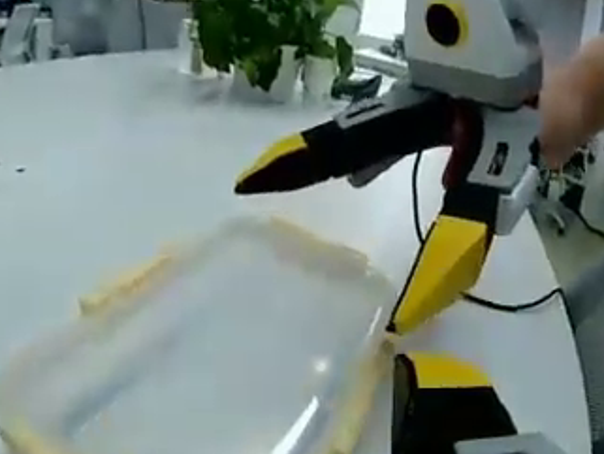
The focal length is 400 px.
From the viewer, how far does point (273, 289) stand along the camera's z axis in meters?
0.30

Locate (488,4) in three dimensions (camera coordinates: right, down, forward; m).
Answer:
(0.104, -0.106, 0.166)

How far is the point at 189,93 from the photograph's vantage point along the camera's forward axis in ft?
2.55

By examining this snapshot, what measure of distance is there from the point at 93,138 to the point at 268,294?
1.136 ft

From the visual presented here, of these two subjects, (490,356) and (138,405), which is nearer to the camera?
(138,405)

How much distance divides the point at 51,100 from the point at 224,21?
35.9 centimetres

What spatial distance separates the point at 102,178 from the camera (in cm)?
37.8

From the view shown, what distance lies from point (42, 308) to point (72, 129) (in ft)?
1.19

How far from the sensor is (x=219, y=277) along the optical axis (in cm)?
29.3

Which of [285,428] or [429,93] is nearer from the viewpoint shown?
[285,428]

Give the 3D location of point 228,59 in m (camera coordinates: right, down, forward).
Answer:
(-0.144, -0.349, 0.770)

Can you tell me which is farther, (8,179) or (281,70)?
(281,70)

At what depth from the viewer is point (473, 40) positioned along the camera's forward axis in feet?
0.58

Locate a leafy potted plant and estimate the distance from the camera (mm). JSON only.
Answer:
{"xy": [273, 34], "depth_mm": 688}

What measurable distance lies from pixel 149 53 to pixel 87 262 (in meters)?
1.19

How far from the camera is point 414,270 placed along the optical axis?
0.464 feet

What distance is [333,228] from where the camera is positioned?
0.40 metres

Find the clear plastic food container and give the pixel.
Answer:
[202,396]

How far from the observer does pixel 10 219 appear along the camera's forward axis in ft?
0.90
